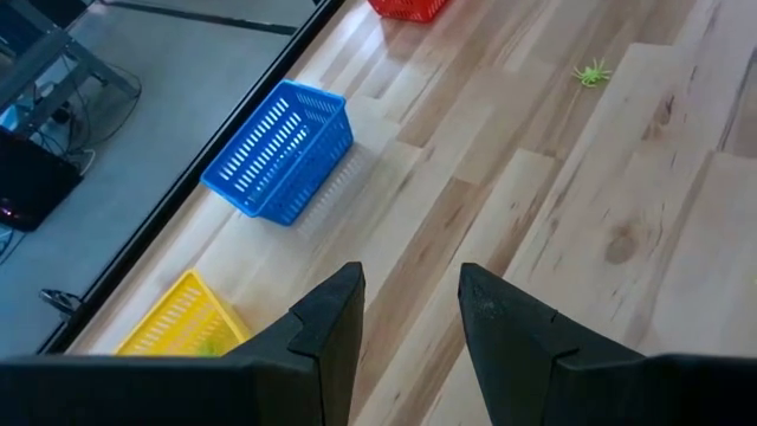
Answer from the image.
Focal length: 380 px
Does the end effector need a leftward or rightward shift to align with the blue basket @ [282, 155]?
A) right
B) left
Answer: B
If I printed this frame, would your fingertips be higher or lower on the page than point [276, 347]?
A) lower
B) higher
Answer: B
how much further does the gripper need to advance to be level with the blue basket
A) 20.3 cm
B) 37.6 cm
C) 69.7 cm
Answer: B
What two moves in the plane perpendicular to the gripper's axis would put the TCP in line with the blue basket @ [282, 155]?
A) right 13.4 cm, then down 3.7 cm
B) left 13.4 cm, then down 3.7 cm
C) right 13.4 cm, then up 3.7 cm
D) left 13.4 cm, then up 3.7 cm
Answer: B
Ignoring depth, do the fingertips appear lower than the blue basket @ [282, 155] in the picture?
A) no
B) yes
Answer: B
